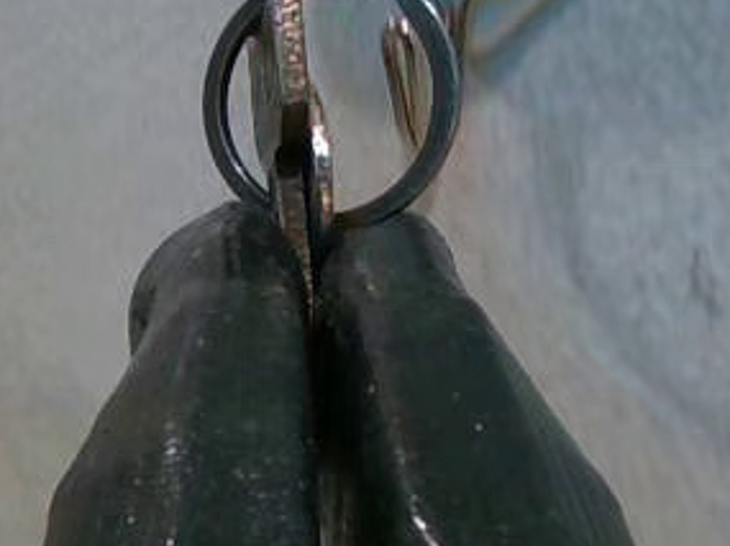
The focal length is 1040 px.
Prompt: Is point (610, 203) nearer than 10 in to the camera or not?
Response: Yes.

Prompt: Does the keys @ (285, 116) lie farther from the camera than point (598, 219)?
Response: No.

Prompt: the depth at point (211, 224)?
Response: 3.9 in.

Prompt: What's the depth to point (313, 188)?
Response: 4.2 in.

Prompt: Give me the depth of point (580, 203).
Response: 5.4 in.

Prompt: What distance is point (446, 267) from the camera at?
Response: 4.2 in.

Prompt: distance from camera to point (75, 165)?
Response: 7.7 in.

